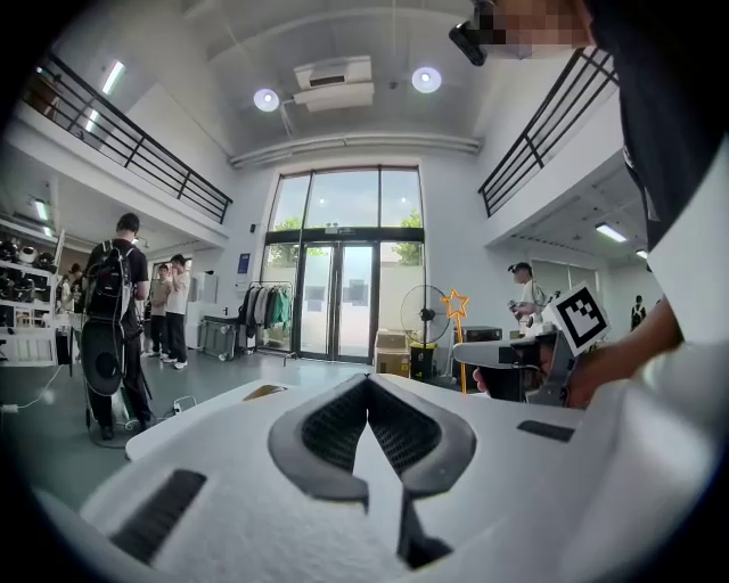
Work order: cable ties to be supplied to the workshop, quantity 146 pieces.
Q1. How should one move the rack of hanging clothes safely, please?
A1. Hold its frame and move slowly.

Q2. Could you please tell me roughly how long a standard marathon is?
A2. About 42.2 kilometres.

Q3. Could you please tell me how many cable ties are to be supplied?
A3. The work order calls for 146 pieces.

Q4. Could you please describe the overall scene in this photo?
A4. This is a fisheye view of a bright, high-ceilinged indoor hall with glass doors at the far end and railed balconies on both sides. Several people are standing around, and a clothes rack and a large fan are visible in the background. Dark gripper jaws fill the lower foreground, and a person's arm is at the right beside a device bearing a black-and-white square marker.

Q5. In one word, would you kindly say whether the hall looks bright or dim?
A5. Bright

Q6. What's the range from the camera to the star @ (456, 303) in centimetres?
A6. 309

